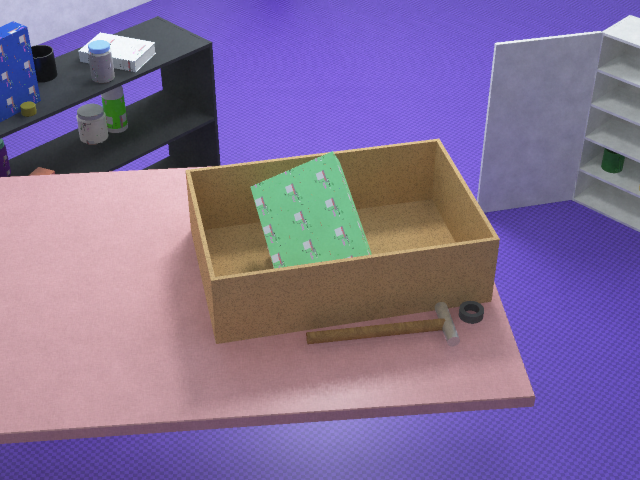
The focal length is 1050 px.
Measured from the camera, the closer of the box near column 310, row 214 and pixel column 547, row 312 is the box near column 310, row 214.
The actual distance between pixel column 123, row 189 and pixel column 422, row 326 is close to 0.88 meters.
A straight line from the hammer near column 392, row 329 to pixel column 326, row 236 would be 0.24 meters long.
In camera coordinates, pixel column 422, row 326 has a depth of 2.17 meters.
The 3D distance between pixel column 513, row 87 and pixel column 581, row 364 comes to 0.96 meters.
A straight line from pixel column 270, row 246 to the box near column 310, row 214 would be 0.11 meters long.
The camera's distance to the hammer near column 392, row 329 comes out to 2.16 meters.
